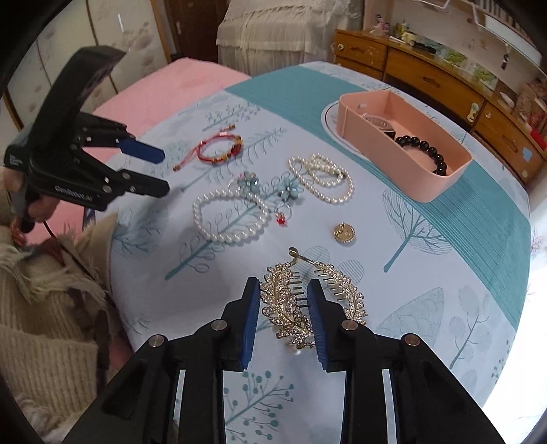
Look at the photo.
Question: Can you tell how far pixel (311, 391) is from the camera? Round it.
Answer: About 0.13 m

Question: Tell me the distance between the camera and pixel (329, 162). Round it.
Answer: About 0.23 m

Question: How far would I have to move to get from pixel (234, 161) to pixel (311, 391) in a straight line? Round it.
Answer: About 0.26 m

Question: Report the point-to-point distance between pixel (262, 100) and pixel (329, 162). Round it.
Answer: About 0.21 m

Question: Tell me which of pixel (127, 229) and pixel (162, 341) sits nearer to the lens.
Answer: Pixel (162, 341)

Question: distance camera pixel (234, 161)
Round it.
Answer: About 0.25 m

